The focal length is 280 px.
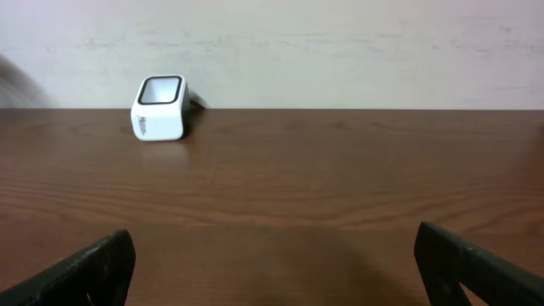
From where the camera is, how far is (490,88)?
54.0 centimetres

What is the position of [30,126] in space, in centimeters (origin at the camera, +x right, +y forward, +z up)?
(-49.3, 56.2, 5.3)

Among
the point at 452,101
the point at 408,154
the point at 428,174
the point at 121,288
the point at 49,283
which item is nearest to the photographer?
the point at 49,283

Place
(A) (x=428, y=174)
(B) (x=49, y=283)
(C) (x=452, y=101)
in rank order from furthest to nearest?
(C) (x=452, y=101)
(A) (x=428, y=174)
(B) (x=49, y=283)

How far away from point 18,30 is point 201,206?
1.828ft

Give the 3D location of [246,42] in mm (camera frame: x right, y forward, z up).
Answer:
(-43, 529, 209)

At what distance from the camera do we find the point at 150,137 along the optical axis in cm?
48.4

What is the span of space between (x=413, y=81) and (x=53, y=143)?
69.2 centimetres

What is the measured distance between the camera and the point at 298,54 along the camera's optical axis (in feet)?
1.749

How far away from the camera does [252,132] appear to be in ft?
1.674

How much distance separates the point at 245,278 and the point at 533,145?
0.505 meters

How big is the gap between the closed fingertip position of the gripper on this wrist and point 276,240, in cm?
21.3

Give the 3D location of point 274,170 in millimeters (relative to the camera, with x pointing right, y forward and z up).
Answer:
(7, 408, -27)

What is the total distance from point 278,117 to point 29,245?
0.421 meters

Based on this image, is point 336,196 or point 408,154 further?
point 408,154

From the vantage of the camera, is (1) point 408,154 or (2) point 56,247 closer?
(2) point 56,247

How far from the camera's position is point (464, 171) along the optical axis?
39.1 cm

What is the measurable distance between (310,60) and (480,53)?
0.313 metres

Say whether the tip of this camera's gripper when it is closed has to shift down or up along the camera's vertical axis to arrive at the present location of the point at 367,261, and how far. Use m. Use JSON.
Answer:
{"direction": "down", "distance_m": 0.074}

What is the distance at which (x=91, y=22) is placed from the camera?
53.0 centimetres

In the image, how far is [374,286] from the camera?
25.0 centimetres

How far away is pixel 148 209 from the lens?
346mm

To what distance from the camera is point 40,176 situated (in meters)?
0.411

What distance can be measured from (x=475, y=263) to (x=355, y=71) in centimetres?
52.2

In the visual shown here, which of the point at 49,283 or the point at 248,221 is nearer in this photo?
the point at 49,283

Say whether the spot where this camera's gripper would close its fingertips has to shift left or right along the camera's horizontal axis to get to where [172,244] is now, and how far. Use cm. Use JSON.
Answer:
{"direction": "left", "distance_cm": 10.5}

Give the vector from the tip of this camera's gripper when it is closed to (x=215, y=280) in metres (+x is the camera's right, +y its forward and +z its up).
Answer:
(-0.051, 0.166, -0.087)
